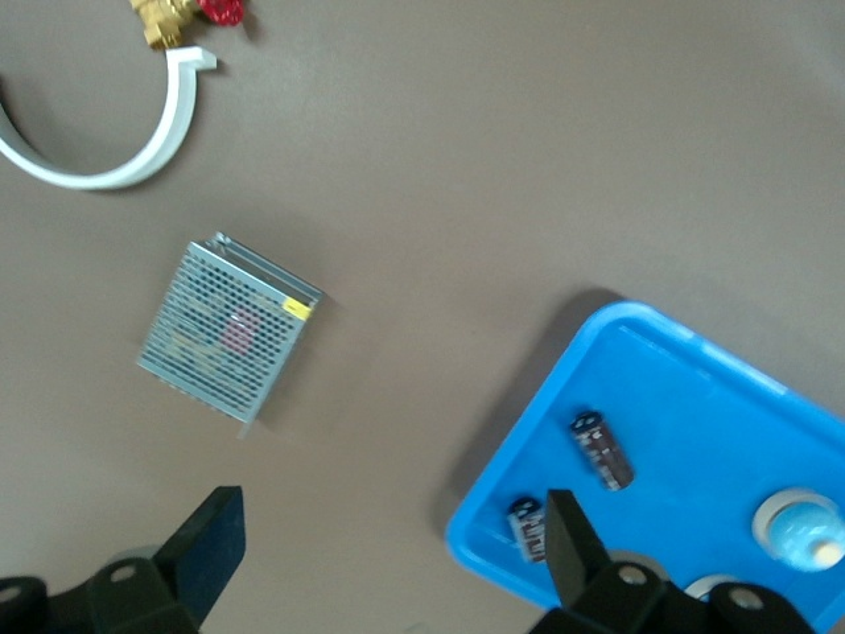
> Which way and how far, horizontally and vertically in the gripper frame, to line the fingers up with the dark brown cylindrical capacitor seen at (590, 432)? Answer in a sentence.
Shift 0.138 m right and 0.044 m down.
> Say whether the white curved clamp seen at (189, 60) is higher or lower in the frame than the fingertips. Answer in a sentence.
The white curved clamp seen at (189, 60) is higher in the frame.
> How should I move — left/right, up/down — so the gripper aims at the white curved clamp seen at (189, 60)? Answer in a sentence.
Translate 0.156 m left and 0.228 m up.
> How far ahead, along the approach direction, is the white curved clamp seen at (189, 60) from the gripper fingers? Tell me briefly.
0.211 m along the approach axis.
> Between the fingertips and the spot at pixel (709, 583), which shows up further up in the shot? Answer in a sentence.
In the shot, the fingertips appear further up.
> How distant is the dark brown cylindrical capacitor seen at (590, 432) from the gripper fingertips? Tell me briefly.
0.274 m in a straight line.
